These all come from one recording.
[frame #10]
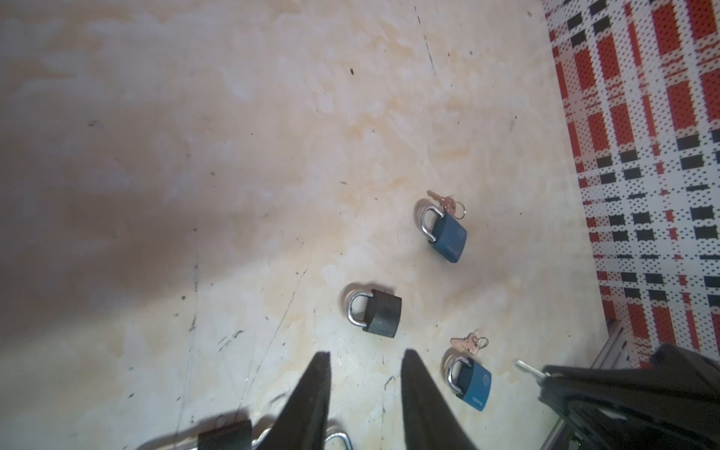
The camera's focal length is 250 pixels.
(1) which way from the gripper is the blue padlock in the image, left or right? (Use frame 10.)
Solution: right
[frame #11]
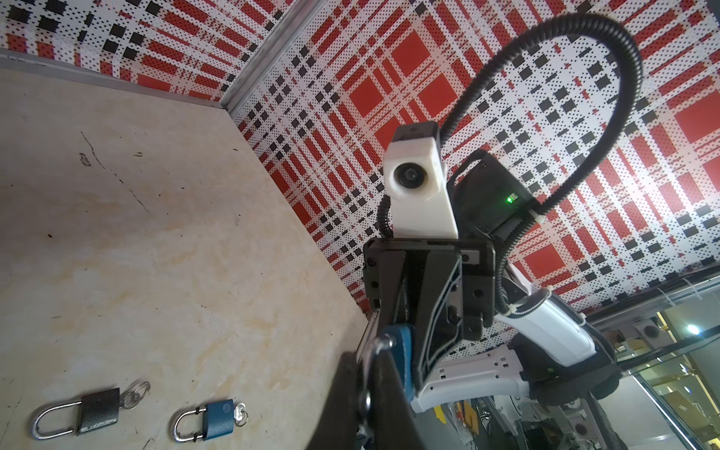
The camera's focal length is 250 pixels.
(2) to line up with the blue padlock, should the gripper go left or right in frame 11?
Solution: left
